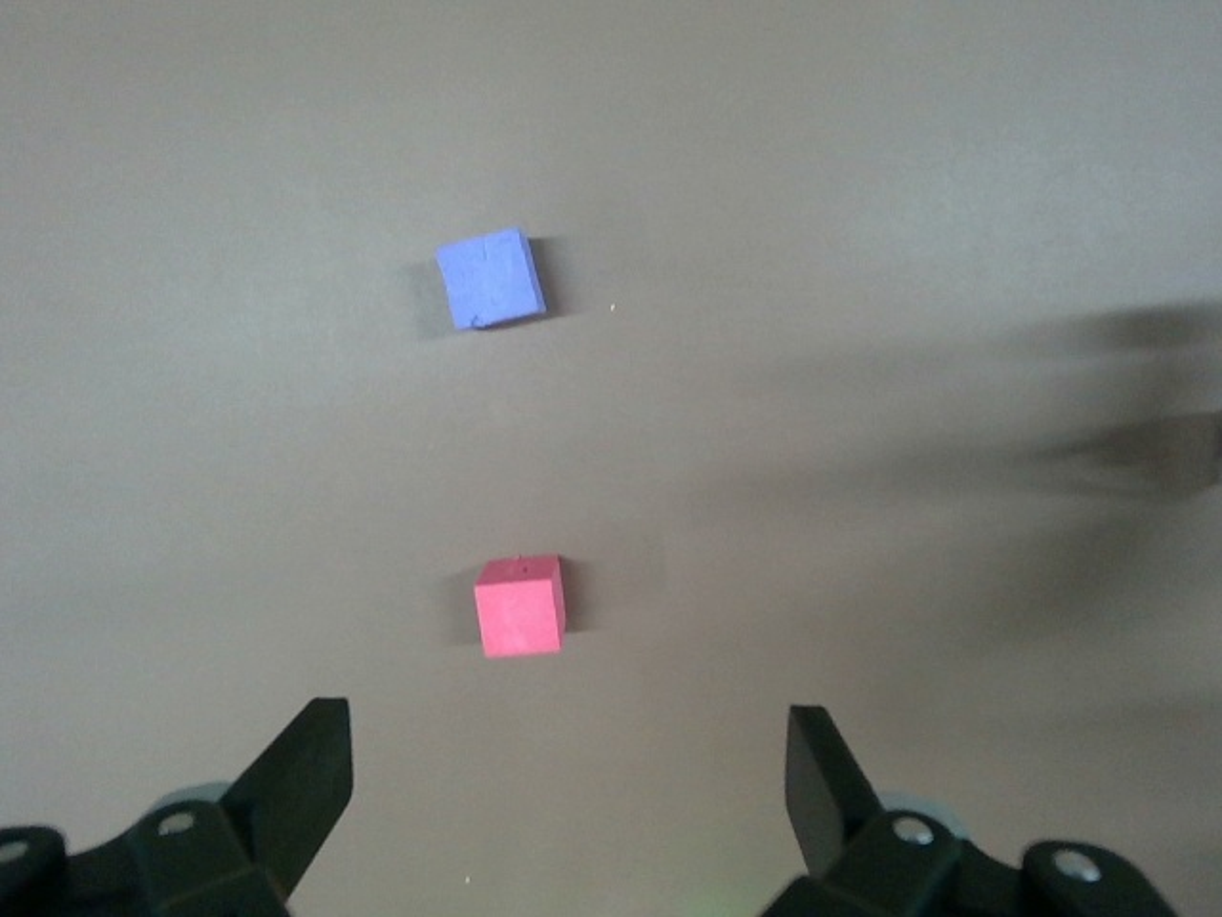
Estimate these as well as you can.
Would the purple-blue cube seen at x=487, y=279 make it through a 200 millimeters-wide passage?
Yes.

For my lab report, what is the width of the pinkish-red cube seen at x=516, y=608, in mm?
68

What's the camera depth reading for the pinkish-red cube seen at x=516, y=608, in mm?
567

